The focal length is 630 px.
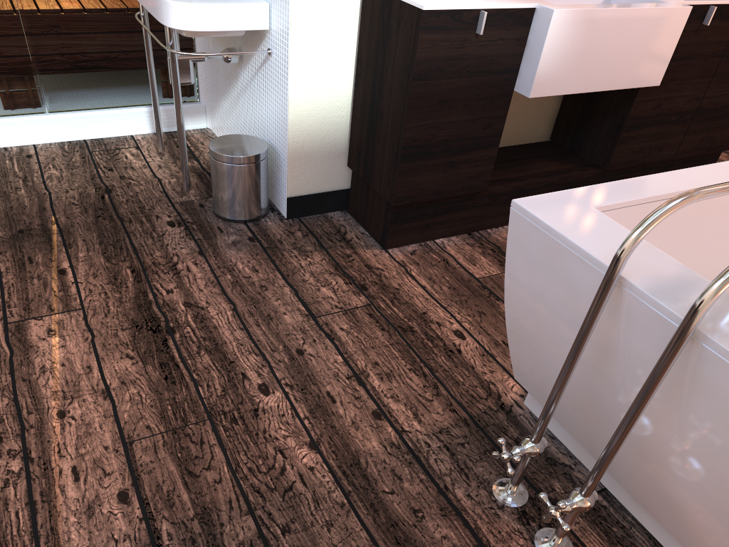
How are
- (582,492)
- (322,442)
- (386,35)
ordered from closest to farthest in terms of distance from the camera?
(582,492)
(322,442)
(386,35)

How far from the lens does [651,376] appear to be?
103 cm

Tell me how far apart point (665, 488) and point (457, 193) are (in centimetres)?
133

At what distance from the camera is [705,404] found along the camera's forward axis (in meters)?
1.02

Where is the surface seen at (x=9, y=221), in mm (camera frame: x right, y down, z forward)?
(-1295, -280, 2302)

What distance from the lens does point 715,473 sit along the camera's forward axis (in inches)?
42.6

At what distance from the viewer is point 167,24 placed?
6.82 feet

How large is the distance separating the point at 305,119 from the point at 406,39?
0.51m

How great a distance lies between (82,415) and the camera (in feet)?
5.25

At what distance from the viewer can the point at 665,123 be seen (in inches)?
103

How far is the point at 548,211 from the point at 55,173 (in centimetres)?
220

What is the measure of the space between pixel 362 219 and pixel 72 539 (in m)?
1.53

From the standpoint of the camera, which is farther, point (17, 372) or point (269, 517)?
point (17, 372)

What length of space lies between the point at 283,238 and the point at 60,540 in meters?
1.32

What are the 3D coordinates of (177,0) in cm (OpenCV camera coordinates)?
(-60, -96, 203)

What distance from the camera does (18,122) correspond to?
2.77 metres

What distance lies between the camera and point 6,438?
1525mm

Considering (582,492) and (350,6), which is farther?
(350,6)

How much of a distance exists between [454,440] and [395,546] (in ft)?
1.14

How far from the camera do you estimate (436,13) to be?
183cm

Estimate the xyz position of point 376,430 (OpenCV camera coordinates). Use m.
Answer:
(0.03, 0.34, 1.65)

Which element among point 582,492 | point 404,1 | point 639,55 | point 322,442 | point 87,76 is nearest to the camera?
point 582,492

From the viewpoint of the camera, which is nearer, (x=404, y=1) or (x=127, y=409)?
(x=127, y=409)
